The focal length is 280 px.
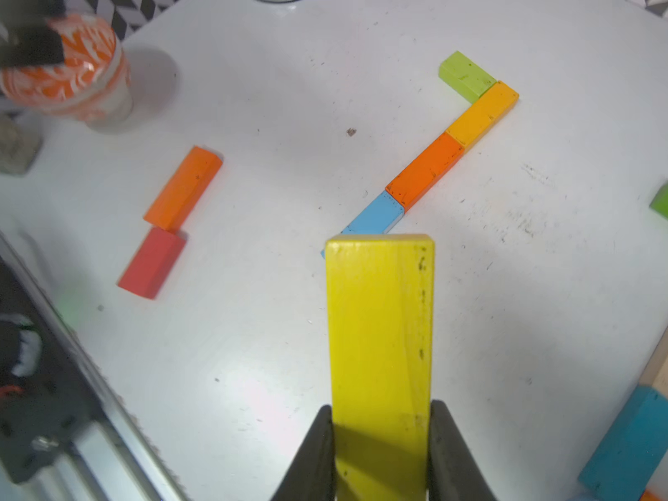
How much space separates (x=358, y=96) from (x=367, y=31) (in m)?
0.101

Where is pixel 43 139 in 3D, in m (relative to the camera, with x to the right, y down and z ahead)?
(-0.323, -0.116, 0.353)

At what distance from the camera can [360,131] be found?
31.6 centimetres

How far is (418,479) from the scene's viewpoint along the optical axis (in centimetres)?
7.6

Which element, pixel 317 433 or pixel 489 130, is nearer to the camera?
pixel 317 433

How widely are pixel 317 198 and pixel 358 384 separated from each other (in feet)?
0.766

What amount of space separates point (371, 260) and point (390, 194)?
0.696 feet

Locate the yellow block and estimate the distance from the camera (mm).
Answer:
(379, 325), 74 mm

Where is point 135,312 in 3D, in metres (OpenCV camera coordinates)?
(-0.180, 0.054, 0.275)

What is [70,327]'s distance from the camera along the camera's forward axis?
27.6 cm

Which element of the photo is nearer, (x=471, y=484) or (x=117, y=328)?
(x=471, y=484)

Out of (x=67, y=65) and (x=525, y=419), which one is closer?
(x=525, y=419)

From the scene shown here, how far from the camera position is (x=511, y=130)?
297 millimetres

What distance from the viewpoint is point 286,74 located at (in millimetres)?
354

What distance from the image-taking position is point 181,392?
24.7cm

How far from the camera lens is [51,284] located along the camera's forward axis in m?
0.293

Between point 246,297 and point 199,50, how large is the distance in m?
0.313

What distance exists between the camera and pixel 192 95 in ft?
1.172
